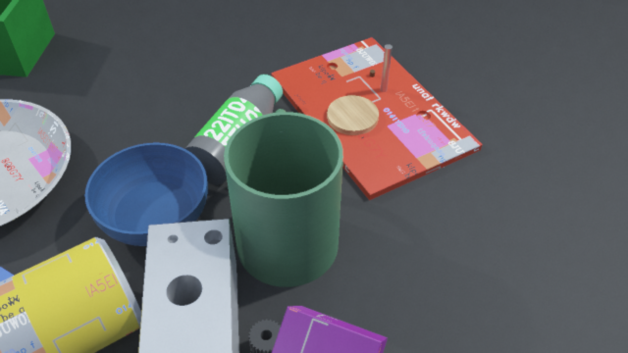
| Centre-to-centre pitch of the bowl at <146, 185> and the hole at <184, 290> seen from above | 12.2 cm |
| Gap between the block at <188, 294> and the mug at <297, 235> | 0.4 cm |
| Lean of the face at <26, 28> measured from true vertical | 0° |
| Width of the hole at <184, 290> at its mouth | 2.5 cm |
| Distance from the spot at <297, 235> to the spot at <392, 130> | 19.9 cm |
